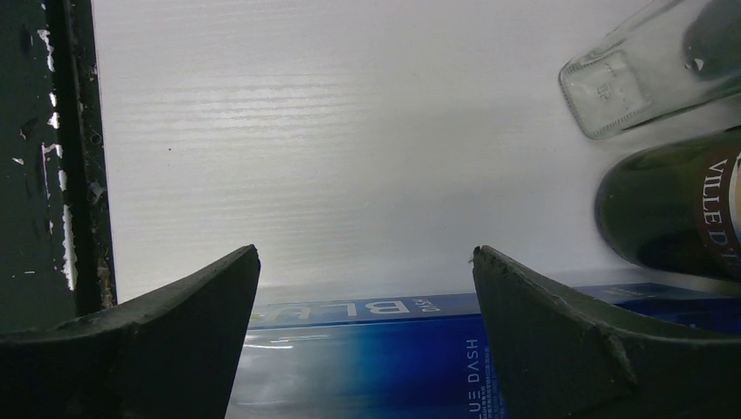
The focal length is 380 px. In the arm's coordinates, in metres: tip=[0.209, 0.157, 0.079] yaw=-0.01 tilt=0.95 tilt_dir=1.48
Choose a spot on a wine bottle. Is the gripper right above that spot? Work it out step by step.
Wine bottle: pixel (668, 205)
Where the gripper would land: (352, 246)
Offset right in the image ≈ 0.148 m
Offset up in the image ≈ 0.020 m
Image right, in the arm's axes = (cos(yaw), sin(yaw)) = (cos(-0.01), sin(-0.01)) = (1.000, -0.010)
Image up, in the arm's axes = (-sin(yaw), cos(yaw)) = (0.010, 1.000)
Move = offset right × image right + offset up × image up = 0.148 × (1.000, -0.010) + 0.020 × (0.010, 1.000) = (0.148, 0.019) m
Goal = tip + move = (0.209, 0.157) + (0.148, 0.019) = (0.357, 0.176) m
Distance to move = √(0.148² + 0.019²) = 0.149 m
Lined up (within 0.02 m)? 0.149 ≥ 0.02, so no
